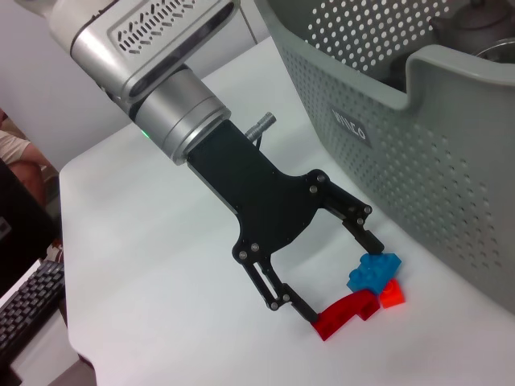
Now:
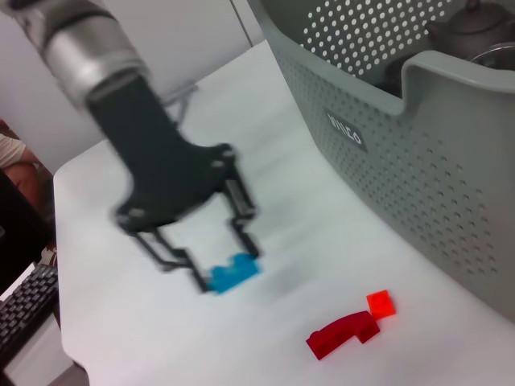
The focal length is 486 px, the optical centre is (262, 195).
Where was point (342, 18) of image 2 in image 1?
[346, 14]
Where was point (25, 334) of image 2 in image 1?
[31, 330]
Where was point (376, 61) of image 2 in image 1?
[381, 57]
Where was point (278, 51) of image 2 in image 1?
[282, 47]
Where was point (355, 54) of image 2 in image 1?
[359, 50]
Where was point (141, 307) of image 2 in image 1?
[146, 302]
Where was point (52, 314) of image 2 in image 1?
[58, 310]
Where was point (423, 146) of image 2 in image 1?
[427, 141]
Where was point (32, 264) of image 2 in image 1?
[38, 261]
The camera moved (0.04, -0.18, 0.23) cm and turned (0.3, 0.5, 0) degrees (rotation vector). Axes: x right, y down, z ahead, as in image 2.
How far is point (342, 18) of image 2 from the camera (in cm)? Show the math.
Same point in image 1: (346, 14)
Lens distortion: small
Without the rotation = (346, 14) rotated by (-0.3, -0.5, 0) degrees = (341, 17)
Parallax in x = 341 - 342 = -1 px, too small to triangulate
Depth by eye ≈ 47.7 cm
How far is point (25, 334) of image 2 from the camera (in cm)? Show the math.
Same point in image 1: (31, 330)
Lens distortion: small
Without the rotation = (31, 330) rotated by (-0.3, -0.5, 0) degrees = (25, 333)
Parallax in y = 333 - 334 = -1 px, too small to triangulate
Depth by eye ≈ 80.3 cm
